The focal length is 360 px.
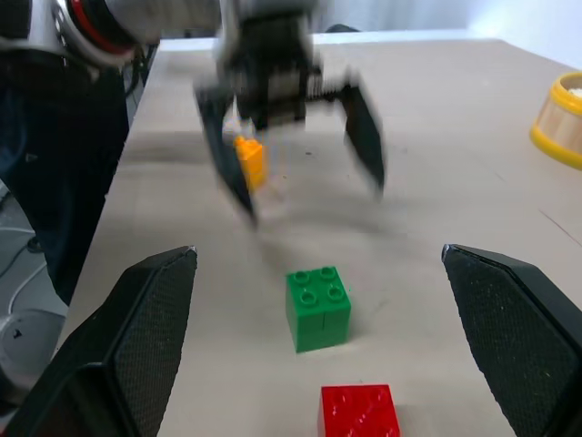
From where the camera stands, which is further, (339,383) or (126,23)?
(126,23)

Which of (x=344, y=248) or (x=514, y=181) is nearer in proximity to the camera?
(x=344, y=248)

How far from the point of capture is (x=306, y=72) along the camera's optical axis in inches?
8.01

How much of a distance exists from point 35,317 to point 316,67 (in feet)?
1.236

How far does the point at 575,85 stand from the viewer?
42.7 centimetres

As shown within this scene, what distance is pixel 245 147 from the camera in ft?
1.024

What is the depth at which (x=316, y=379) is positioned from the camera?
18.6 cm

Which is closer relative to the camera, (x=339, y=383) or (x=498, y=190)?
(x=339, y=383)

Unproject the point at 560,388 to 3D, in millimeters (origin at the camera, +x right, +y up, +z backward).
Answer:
(47, -29, -60)

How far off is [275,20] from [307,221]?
14.8 centimetres

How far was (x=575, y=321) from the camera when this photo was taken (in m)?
0.062

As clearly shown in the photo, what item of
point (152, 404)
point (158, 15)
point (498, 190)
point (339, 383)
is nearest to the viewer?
point (152, 404)

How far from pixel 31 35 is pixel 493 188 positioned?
1.330 feet

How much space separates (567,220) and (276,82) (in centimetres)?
26.5

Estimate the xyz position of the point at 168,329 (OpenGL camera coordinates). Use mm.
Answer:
(-26, -24, -78)

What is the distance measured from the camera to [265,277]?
23.9cm

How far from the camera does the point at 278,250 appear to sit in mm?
257

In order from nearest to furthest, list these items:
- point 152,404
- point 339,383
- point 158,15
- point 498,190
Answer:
1. point 152,404
2. point 339,383
3. point 158,15
4. point 498,190

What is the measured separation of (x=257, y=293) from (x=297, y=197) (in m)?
0.106

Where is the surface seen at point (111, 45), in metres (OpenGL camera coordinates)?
(-0.136, 0.135, -0.275)

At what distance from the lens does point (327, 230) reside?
27.4cm

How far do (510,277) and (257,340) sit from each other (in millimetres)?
155

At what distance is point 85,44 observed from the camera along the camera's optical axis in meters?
0.273
